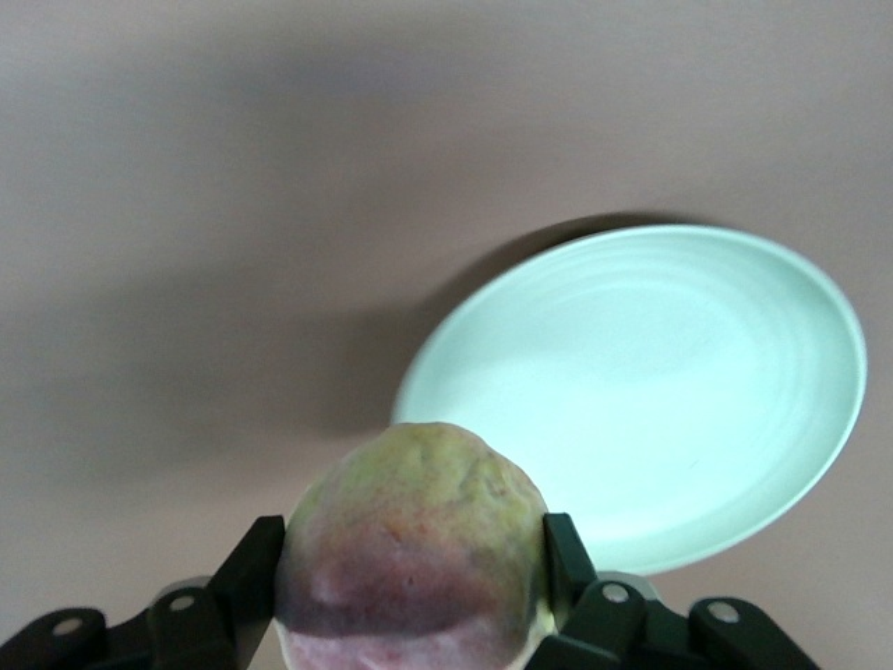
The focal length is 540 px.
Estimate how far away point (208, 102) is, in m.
0.207
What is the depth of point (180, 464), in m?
0.309
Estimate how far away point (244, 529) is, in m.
0.340
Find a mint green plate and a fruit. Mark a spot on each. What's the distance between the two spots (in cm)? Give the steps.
Mint green plate: pixel (667, 373), depth ≈ 27.0 cm
Fruit: pixel (413, 559), depth ≈ 12.1 cm
Offset in the image plane ≈ 12.1 cm
Depth offset = 27.0 - 12.1 = 14.9 cm
Distance = √(offset in the image plane² + depth offset²) = √(12.1² + 14.9²) = 19.2 cm
